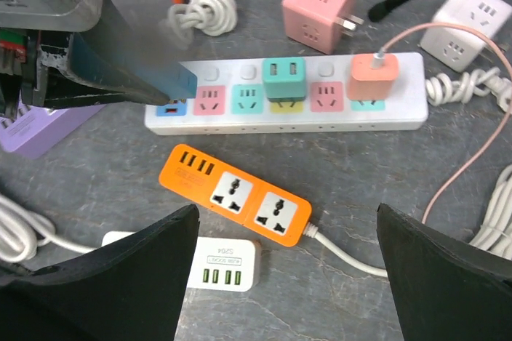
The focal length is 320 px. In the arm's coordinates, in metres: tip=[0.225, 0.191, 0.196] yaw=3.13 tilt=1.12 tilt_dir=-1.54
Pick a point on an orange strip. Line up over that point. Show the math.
Orange strip: pixel (234, 193)
Spot straight below the gripper: (304, 230)
Offset right in the picture ≈ -0.068 m
Offset up in the picture ≈ 0.038 m
Picture right, in the arm's axes = (cos(yaw), sin(yaw)) = (cos(3.13), sin(3.13)) = (-1.000, 0.012)
Picture up, in the arm's axes = (-sin(yaw), cos(yaw)) = (-0.012, -1.000)
Move = offset right · picture right + offset up · picture up = -0.068 · (-1.000, 0.012) + 0.038 · (-0.012, -1.000) = (0.068, -0.039) m
Goal = tip + move = (0.225, 0.191) + (0.068, -0.039) = (0.293, 0.152) m
Length of the move = √(0.068² + (-0.039)²) = 0.078 m
Already lined up (within 0.02 m)? 0.078 ≥ 0.02, so no
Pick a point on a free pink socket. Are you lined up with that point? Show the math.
Free pink socket: pixel (210, 98)
Spot straight below the gripper: (304, 230)
Offset right in the picture ≈ -0.099 m
Offset up in the picture ≈ 0.141 m
Picture right, in the arm's axes = (cos(yaw), sin(yaw)) = (cos(3.13), sin(3.13)) = (-1.000, 0.012)
Picture up, in the arm's axes = (-sin(yaw), cos(yaw)) = (-0.012, -1.000)
Move = offset right · picture right + offset up · picture up = -0.099 · (-1.000, 0.012) + 0.141 · (-0.012, -1.000) = (0.097, -0.142) m
Goal = tip + move = (0.225, 0.191) + (0.097, -0.142) = (0.322, 0.049) m
Length of the move = √(0.097² + (-0.142)²) = 0.172 m
Lined up (within 0.02 m)? 0.172 ≥ 0.02, so no
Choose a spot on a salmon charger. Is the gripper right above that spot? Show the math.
Salmon charger: pixel (374, 73)
Spot straight below the gripper: (304, 230)
Offset right in the picture ≈ 0.067 m
Offset up in the picture ≈ 0.137 m
Picture right, in the arm's axes = (cos(yaw), sin(yaw)) = (cos(3.13), sin(3.13)) = (-1.000, 0.012)
Picture up, in the arm's axes = (-sin(yaw), cos(yaw)) = (-0.012, -1.000)
Move = offset right · picture right + offset up · picture up = 0.067 · (-1.000, 0.012) + 0.137 · (-0.012, -1.000) = (-0.069, -0.136) m
Goal = tip + move = (0.225, 0.191) + (-0.069, -0.136) = (0.156, 0.055) m
Length of the move = √((-0.069)² + (-0.136)²) = 0.153 m
Lined up (within 0.02 m)? 0.153 ≥ 0.02, so no
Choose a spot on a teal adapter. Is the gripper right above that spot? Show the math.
Teal adapter: pixel (284, 76)
Spot straight below the gripper: (304, 230)
Offset right in the picture ≈ -0.014 m
Offset up in the picture ≈ 0.136 m
Picture right, in the arm's axes = (cos(yaw), sin(yaw)) = (cos(3.13), sin(3.13)) = (-1.000, 0.012)
Picture up, in the arm's axes = (-sin(yaw), cos(yaw)) = (-0.012, -1.000)
Move = offset right · picture right + offset up · picture up = -0.014 · (-1.000, 0.012) + 0.136 · (-0.012, -1.000) = (0.012, -0.136) m
Goal = tip + move = (0.225, 0.191) + (0.012, -0.136) = (0.237, 0.055) m
Length of the move = √(0.012² + (-0.136)²) = 0.137 m
Lined up (within 0.02 m)? 0.137 ≥ 0.02, so no
